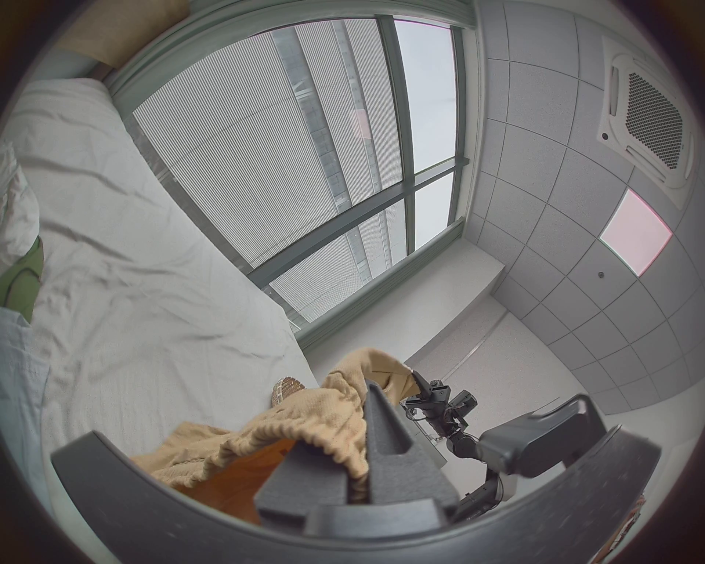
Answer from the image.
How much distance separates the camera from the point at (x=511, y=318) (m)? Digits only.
2.46
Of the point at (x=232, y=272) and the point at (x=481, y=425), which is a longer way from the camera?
point at (x=481, y=425)
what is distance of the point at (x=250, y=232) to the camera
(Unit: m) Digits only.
1.21
